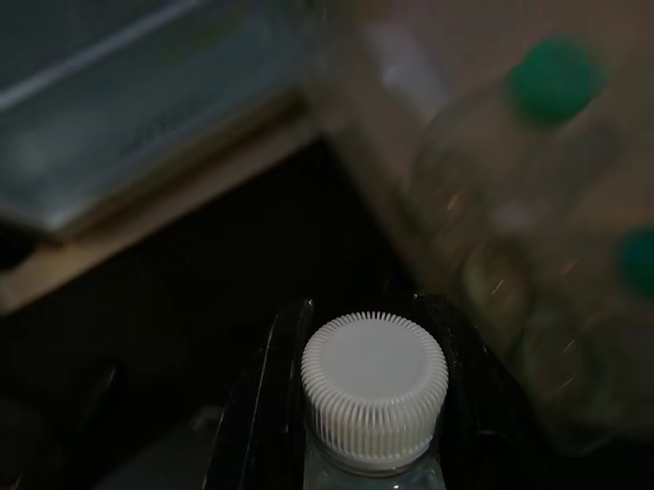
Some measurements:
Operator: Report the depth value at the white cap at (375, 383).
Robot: about 70 mm
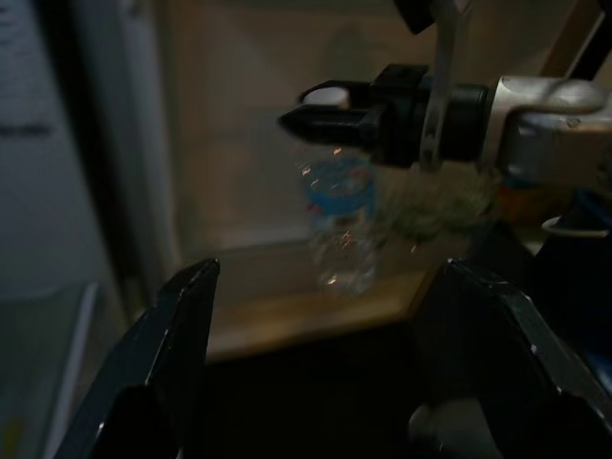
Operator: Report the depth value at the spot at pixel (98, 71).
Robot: about 363 mm
